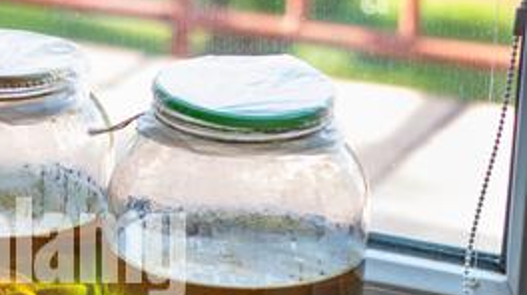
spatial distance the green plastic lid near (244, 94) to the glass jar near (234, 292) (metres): 0.11
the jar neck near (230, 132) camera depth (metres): 1.46
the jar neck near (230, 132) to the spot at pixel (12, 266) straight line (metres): 0.16
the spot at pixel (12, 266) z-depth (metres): 1.54
